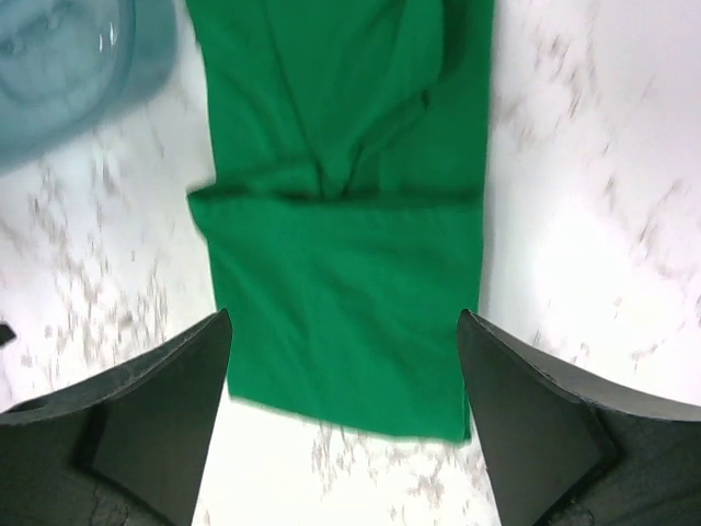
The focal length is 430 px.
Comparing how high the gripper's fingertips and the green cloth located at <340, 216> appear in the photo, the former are lower.
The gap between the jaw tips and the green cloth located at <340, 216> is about 15.5 centimeters.
